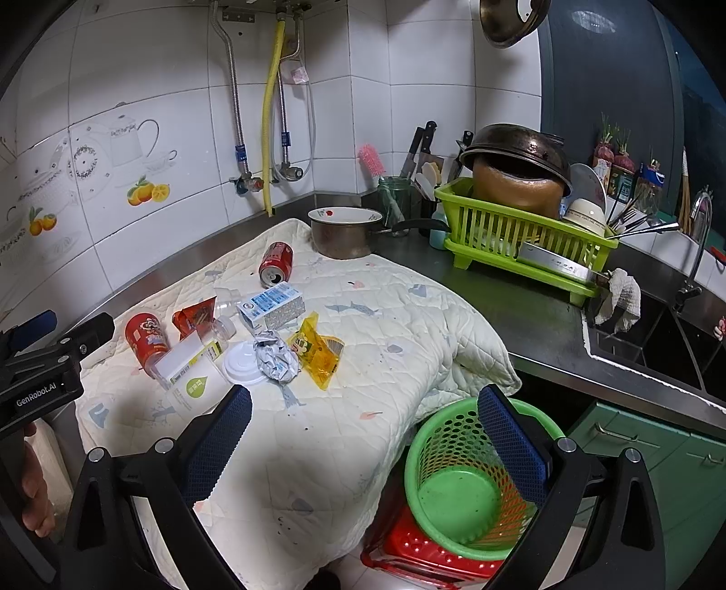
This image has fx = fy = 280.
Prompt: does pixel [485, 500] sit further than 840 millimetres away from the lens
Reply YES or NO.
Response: NO

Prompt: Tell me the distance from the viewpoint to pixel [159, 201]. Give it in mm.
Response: Approx. 434 millimetres

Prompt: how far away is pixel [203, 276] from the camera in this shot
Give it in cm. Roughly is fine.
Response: Approx. 56 centimetres

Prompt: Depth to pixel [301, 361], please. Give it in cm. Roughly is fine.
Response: Approx. 37 centimetres

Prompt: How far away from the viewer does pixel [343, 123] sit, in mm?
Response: Approx. 643 millimetres

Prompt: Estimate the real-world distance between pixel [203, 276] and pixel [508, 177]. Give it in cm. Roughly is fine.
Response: Approx. 68 centimetres

